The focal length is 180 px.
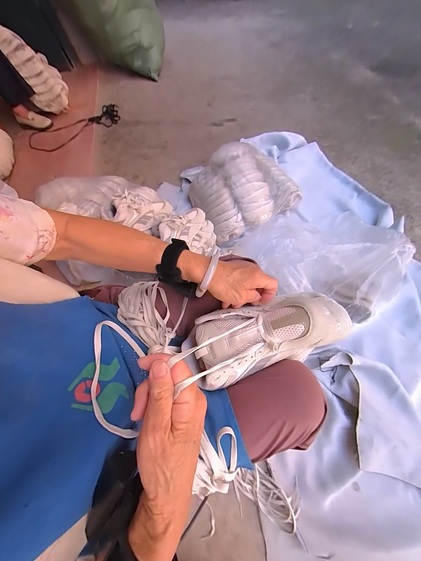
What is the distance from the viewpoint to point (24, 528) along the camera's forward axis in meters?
0.13

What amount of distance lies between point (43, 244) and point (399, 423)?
0.94 metres

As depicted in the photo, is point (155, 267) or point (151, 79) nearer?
point (155, 267)

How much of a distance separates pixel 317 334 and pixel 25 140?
81.46 inches

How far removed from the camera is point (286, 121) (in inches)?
43.78

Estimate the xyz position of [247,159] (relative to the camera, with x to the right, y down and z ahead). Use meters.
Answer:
(0.161, -0.534, 0.796)

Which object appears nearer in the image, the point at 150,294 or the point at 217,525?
the point at 150,294

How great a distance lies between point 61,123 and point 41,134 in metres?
0.19

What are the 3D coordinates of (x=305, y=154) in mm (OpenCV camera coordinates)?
(522, -698, 1000)

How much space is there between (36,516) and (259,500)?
2.188 ft

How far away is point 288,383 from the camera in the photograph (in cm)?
26.2

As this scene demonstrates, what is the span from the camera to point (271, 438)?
24.5 cm

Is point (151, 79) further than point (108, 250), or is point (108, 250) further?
point (151, 79)

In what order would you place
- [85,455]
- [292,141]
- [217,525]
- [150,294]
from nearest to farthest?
[85,455], [150,294], [217,525], [292,141]

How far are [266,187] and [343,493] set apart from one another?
1.07m

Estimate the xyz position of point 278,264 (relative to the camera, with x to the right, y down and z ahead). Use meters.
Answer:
(0.204, -0.048, 0.545)

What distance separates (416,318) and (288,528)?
2.563ft

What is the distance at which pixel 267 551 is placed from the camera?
0.50 meters

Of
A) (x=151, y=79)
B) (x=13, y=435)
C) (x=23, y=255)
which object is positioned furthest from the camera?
(x=151, y=79)

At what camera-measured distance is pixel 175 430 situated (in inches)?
5.96

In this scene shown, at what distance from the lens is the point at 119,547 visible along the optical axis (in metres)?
0.14

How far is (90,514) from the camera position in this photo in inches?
7.28

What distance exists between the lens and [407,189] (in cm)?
96.4
